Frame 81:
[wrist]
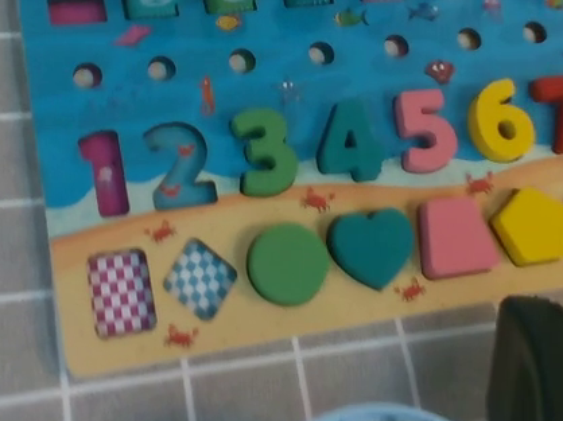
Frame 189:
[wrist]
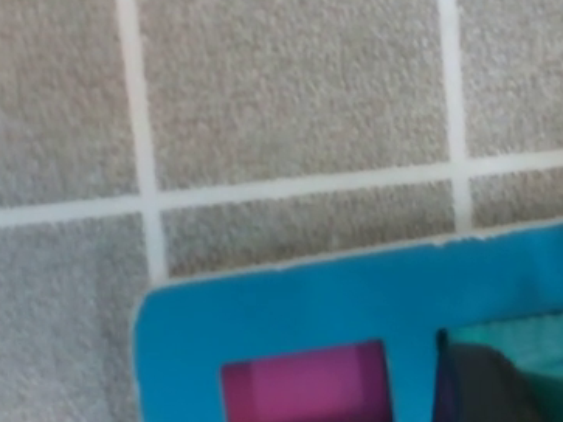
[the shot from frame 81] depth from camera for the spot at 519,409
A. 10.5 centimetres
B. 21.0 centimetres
A
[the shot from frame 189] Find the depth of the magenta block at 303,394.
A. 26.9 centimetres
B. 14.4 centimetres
B
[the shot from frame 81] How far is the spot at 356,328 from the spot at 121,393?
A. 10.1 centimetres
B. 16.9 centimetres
A
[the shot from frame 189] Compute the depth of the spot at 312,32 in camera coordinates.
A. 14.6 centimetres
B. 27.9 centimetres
A
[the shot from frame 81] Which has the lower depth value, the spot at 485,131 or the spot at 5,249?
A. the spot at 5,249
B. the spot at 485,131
A
